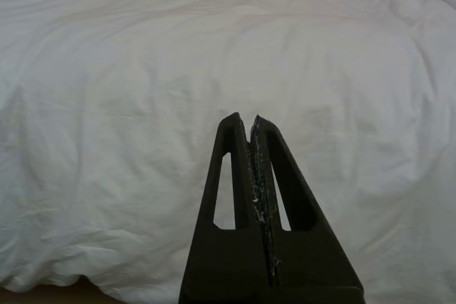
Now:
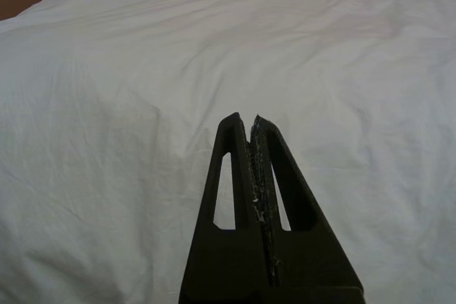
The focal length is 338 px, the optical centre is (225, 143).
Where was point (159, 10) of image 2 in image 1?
out of view
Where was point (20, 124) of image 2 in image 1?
out of view
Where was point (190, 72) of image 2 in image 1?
[24, 43]
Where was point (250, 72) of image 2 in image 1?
[71, 41]
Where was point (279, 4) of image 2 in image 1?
out of view
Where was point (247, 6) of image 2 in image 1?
out of view
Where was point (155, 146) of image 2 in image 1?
out of view
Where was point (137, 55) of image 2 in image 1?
out of view
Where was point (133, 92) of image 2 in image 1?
out of view
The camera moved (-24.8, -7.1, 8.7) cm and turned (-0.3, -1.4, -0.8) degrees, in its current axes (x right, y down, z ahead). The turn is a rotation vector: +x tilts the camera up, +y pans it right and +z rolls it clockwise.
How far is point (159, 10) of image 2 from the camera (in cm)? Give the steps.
In image 1: out of view, so can't triangulate
Depth ≈ 60.4 cm
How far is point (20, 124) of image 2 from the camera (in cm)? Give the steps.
In image 1: out of view, so can't triangulate
Depth ≈ 41.0 cm
